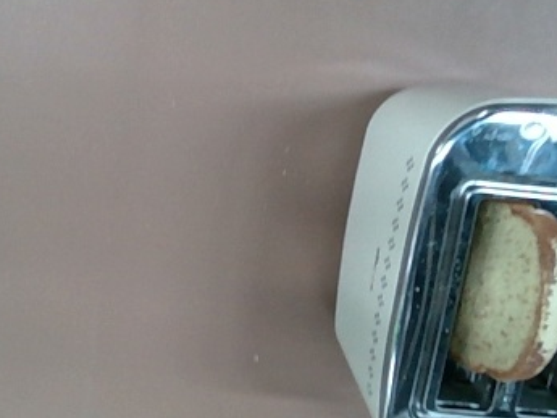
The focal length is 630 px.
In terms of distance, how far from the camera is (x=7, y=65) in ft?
1.645

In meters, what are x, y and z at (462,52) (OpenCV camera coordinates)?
(0.151, -0.130, 0.543)

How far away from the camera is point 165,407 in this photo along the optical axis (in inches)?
23.29

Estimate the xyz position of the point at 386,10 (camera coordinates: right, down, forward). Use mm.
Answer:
(87, -163, 527)

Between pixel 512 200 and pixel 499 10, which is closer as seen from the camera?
pixel 512 200

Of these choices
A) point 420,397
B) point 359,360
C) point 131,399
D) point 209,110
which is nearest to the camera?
point 420,397

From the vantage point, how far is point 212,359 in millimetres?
585

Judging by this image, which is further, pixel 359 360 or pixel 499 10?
pixel 499 10

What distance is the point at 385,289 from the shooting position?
425mm

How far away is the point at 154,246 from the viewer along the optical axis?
1.813 feet

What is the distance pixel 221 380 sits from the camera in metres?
0.591

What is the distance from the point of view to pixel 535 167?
380mm

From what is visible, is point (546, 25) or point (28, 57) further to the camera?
point (546, 25)

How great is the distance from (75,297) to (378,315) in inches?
11.09

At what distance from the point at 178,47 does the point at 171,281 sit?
207mm

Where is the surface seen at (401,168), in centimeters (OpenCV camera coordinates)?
(7.9, -2.6, 42.4)

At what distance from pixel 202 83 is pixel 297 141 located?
95mm

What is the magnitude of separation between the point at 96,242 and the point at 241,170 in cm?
14.5

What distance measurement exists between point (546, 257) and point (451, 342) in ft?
0.286

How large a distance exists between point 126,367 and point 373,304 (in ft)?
0.851

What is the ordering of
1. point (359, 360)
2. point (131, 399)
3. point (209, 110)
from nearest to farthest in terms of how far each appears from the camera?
point (359, 360) < point (209, 110) < point (131, 399)

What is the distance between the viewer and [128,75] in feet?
1.689

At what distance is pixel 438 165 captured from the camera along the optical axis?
1.231 ft
